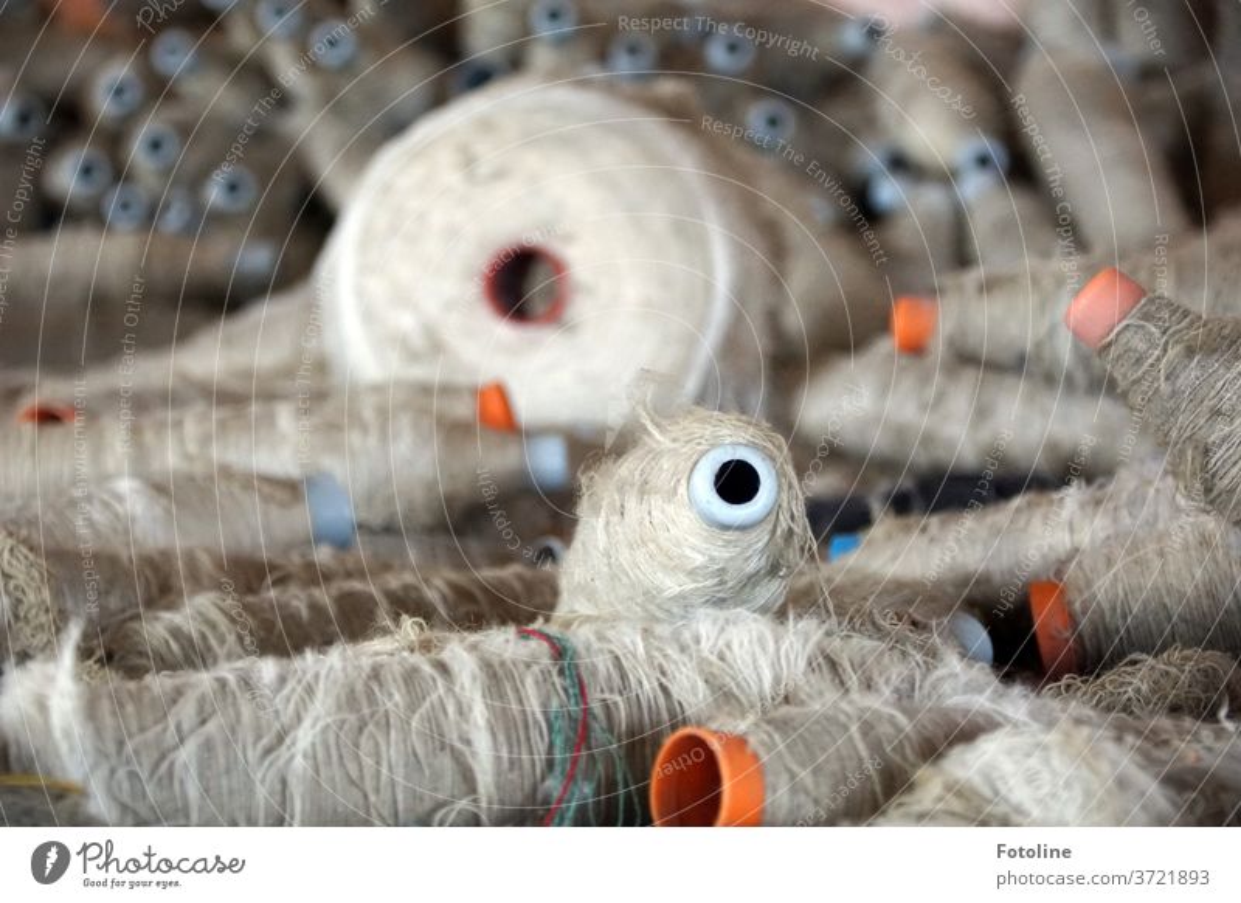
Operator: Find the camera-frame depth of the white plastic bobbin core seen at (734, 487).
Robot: 70.9 centimeters
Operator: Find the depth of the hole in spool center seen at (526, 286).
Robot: 103.4 centimeters
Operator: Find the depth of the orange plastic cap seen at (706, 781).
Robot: 68.2 centimeters
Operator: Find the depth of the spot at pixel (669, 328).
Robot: 100.3 centimeters
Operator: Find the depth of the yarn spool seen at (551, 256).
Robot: 102.8 centimeters
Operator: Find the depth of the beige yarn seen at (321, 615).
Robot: 76.7 centimeters
